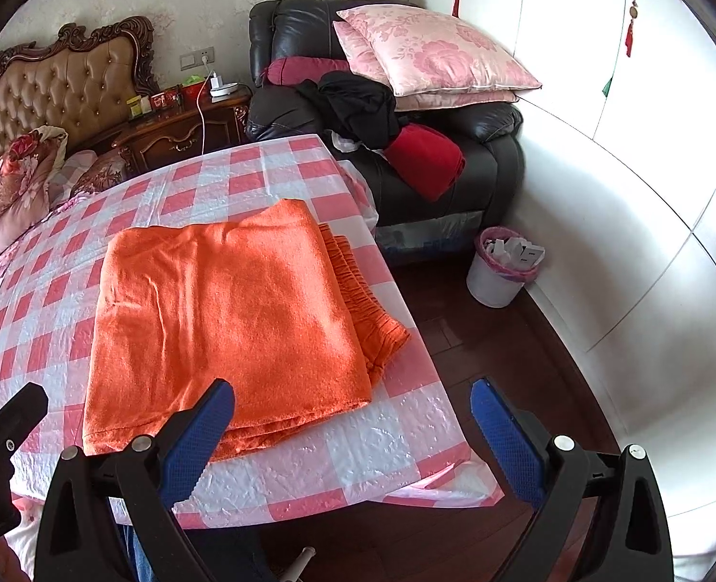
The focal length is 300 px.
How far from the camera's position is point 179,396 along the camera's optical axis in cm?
19.5

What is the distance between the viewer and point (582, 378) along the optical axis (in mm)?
859

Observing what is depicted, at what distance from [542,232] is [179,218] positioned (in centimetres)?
107.5

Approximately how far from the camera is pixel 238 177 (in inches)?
16.68

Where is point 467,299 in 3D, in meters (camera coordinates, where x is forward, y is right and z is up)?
(1.061, 0.410, -0.031)

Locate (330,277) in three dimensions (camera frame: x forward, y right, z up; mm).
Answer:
(246, -23, 11)

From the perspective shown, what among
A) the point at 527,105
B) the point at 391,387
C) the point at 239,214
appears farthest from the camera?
the point at 527,105

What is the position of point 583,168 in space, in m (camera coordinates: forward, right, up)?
(0.649, 0.686, 0.379)

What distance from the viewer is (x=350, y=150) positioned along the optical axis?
74.1cm

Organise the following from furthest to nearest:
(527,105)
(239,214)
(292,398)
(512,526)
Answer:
1. (527,105)
2. (512,526)
3. (239,214)
4. (292,398)

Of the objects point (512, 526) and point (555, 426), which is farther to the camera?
point (555, 426)

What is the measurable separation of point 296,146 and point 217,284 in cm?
36.0

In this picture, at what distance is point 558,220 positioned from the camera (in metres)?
0.82

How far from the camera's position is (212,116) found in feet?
2.89

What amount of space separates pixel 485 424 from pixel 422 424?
5.22 inches

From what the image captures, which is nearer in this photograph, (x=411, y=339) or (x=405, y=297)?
(x=411, y=339)

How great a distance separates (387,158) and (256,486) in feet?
2.45

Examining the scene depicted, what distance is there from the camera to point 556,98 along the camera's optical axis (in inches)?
24.77

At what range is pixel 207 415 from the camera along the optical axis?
0.262 ft

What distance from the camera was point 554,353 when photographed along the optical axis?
927 millimetres

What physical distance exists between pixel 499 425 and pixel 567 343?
112.3cm

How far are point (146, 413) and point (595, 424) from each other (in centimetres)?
125.5

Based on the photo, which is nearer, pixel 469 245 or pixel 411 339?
pixel 411 339
